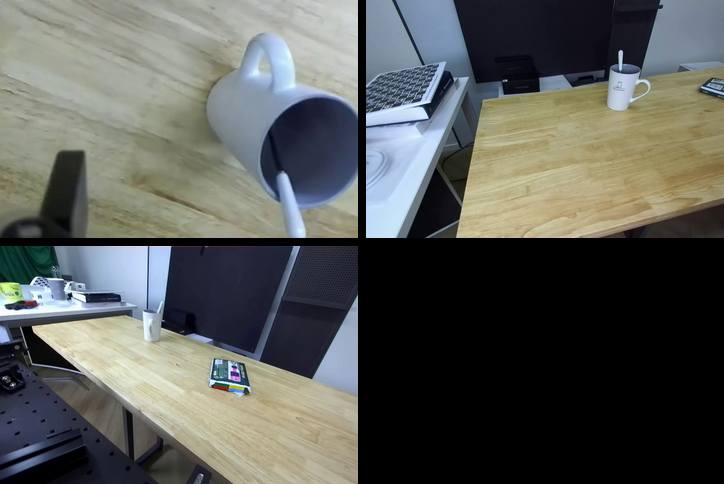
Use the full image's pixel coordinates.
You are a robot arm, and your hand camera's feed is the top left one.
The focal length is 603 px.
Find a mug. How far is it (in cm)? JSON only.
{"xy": [244, 113], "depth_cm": 44.5}
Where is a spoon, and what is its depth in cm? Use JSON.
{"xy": [290, 209], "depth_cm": 40.0}
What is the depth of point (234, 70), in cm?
52.0
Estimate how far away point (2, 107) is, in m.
0.489
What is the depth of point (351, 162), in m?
0.434
